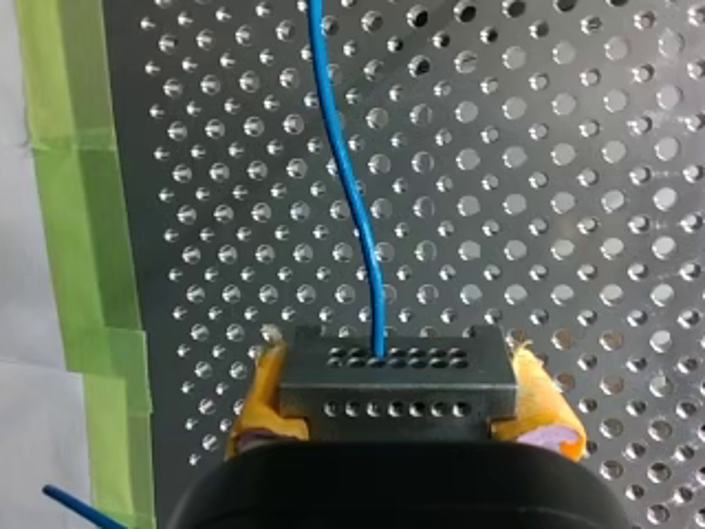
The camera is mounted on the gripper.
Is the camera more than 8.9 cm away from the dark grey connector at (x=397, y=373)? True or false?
True.

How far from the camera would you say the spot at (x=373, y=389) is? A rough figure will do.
Approx. 11 cm.

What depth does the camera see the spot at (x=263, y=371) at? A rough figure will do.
Approx. 13 cm.

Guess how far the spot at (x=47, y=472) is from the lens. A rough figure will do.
Approx. 40 cm.

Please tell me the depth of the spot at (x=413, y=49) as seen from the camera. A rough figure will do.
Approx. 29 cm.

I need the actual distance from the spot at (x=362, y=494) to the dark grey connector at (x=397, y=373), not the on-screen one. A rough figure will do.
Approx. 4 cm.

